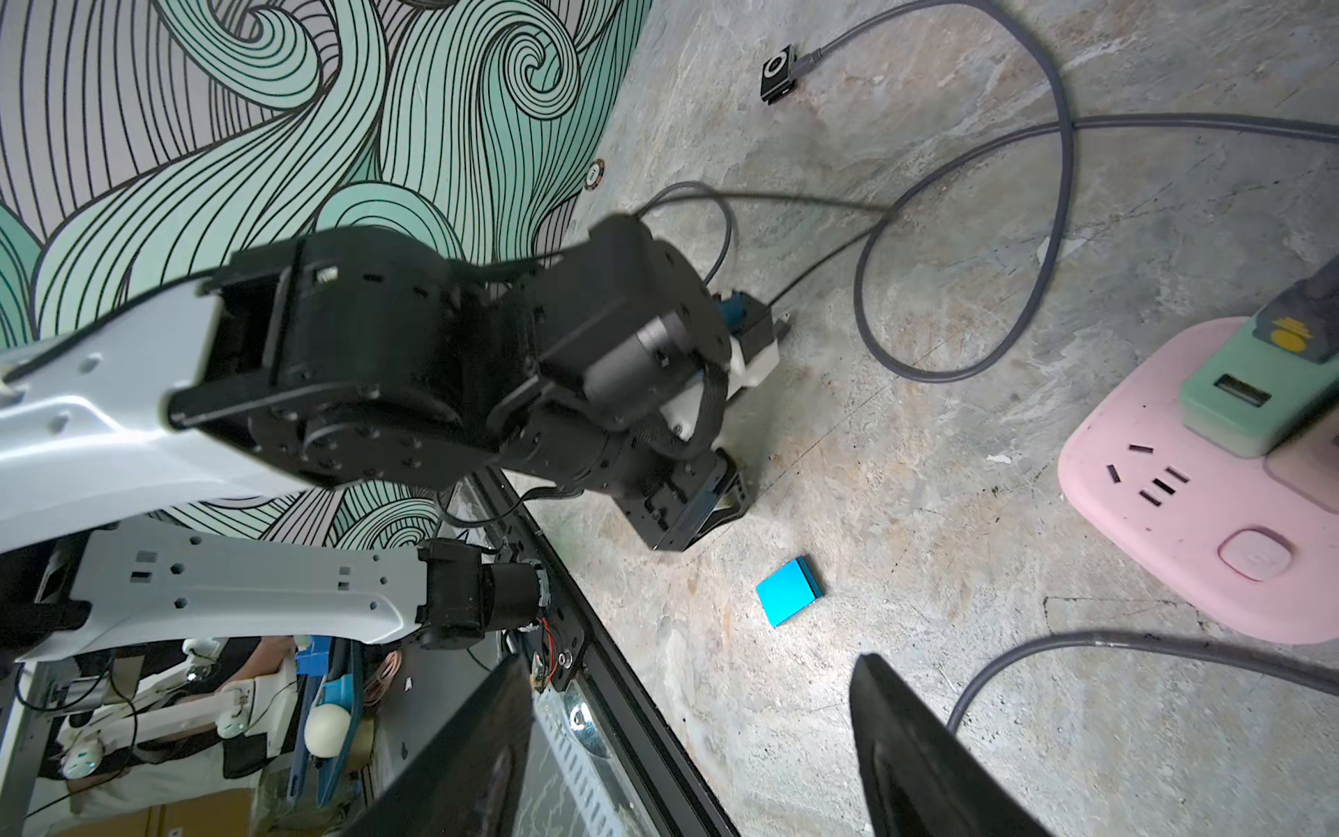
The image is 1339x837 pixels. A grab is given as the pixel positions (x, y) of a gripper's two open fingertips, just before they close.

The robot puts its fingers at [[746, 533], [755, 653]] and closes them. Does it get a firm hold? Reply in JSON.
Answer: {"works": false, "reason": "misses"}

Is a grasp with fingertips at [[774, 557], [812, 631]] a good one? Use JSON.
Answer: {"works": true}

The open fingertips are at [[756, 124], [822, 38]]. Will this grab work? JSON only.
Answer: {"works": true}

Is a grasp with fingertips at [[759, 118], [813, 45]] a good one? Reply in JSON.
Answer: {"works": true}

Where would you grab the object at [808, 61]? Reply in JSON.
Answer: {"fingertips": [[801, 37], [806, 89]]}

